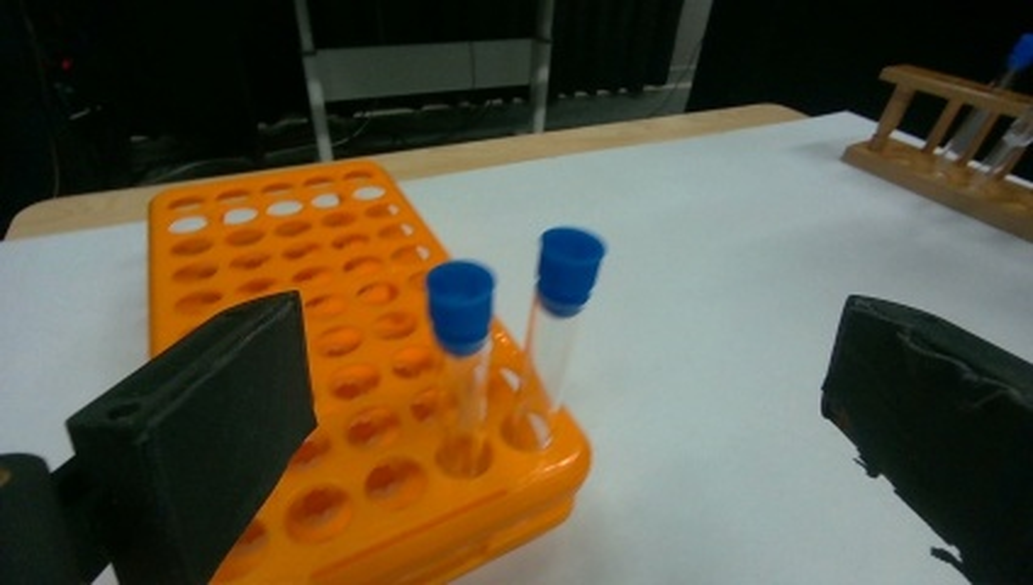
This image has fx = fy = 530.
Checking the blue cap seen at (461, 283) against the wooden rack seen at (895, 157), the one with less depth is the blue cap.
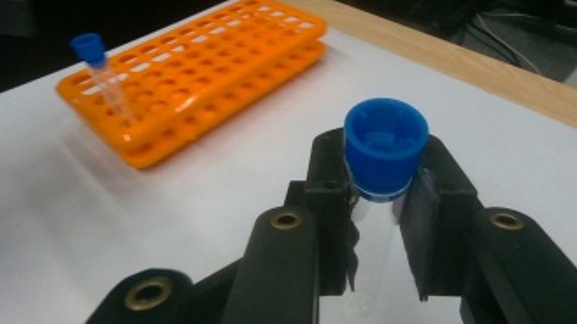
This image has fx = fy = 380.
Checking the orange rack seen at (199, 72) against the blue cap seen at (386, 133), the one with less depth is the blue cap.
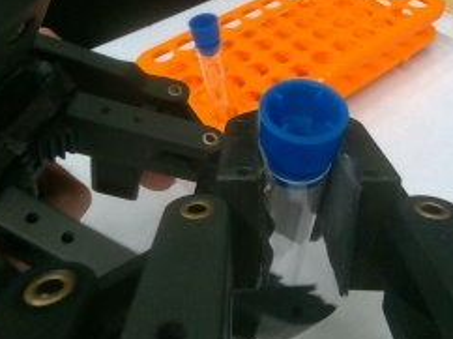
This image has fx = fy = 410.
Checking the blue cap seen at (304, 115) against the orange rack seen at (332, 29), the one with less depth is the blue cap.
